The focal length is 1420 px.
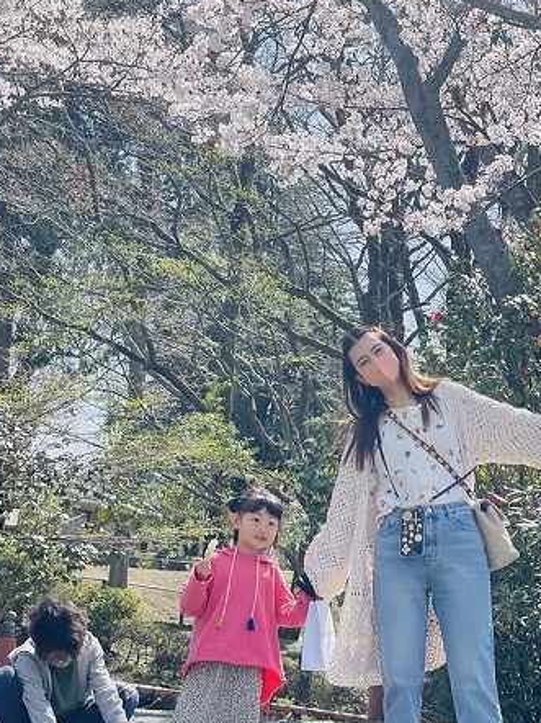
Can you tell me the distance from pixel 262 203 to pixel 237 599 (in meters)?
9.14

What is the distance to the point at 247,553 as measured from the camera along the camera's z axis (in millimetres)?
4707

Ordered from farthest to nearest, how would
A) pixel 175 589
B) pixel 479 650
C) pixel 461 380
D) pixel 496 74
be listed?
1. pixel 175 589
2. pixel 496 74
3. pixel 461 380
4. pixel 479 650

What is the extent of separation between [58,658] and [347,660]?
1273 millimetres

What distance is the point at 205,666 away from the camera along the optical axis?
15.4 feet

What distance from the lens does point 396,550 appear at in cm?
416

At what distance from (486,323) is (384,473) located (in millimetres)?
4074

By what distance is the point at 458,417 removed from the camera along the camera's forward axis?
4319 millimetres

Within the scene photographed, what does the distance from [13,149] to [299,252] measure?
3.20 metres

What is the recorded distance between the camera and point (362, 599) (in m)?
4.39

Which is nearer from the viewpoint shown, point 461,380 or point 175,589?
point 461,380

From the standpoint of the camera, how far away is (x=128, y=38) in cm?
1242

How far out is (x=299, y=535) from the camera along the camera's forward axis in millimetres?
10454

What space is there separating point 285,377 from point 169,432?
1.97 meters

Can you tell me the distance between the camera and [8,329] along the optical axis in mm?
17338

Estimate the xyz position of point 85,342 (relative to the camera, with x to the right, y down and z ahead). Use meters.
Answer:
(-1.87, -0.19, 14.45)

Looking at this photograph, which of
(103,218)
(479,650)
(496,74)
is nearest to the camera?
(479,650)

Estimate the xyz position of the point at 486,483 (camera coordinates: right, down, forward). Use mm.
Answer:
(1190, 672, 7838)

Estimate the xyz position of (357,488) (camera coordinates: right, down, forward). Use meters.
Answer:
(0.27, 0.39, 4.39)

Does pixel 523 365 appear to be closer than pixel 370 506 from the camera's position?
No

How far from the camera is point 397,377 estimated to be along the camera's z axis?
4369mm

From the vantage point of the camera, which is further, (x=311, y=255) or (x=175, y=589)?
(x=175, y=589)

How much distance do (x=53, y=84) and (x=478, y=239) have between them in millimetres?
5516
